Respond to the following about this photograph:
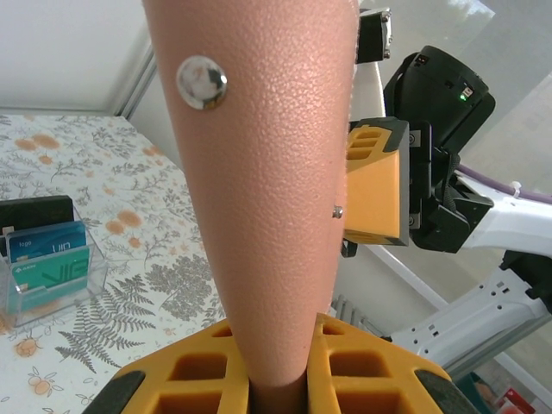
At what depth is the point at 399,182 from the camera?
0.129 metres

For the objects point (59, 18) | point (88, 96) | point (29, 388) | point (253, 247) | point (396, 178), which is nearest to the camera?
point (253, 247)

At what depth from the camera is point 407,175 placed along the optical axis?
143 mm

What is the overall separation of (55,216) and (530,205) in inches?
20.41

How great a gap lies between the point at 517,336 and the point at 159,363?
0.507 metres

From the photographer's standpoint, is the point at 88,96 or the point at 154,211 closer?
the point at 154,211

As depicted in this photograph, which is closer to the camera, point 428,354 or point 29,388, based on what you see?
point 29,388

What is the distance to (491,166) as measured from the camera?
26.37 inches

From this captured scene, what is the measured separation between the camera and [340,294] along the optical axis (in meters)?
0.859

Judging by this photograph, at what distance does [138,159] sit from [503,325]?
705 mm

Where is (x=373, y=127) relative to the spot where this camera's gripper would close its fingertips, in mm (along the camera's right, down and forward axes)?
(46, -72, 66)

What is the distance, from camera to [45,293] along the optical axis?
34.9 centimetres

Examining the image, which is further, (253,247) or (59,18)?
(59,18)

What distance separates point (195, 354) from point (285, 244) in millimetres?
37

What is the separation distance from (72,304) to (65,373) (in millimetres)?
79

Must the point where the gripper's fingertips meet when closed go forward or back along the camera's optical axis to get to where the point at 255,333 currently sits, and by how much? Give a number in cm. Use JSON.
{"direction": "back", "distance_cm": 3.7}

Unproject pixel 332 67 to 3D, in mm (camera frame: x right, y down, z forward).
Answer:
(9, -20, 48)

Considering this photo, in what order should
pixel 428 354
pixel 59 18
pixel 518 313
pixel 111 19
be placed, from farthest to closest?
pixel 111 19, pixel 59 18, pixel 428 354, pixel 518 313

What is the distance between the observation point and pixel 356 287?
33.41 inches

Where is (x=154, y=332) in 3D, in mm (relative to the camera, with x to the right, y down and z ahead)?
(-154, 164, 442)

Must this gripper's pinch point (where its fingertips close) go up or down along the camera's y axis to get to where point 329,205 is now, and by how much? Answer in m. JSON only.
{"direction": "up", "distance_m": 0.035}

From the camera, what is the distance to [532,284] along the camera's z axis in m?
0.411

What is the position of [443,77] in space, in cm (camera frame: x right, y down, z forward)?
(11.5, -8.7, 22.5)

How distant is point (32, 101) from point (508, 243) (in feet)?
2.725

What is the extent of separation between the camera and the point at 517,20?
60.2cm

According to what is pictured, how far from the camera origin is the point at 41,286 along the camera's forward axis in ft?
1.134

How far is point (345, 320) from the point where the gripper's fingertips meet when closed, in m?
0.739
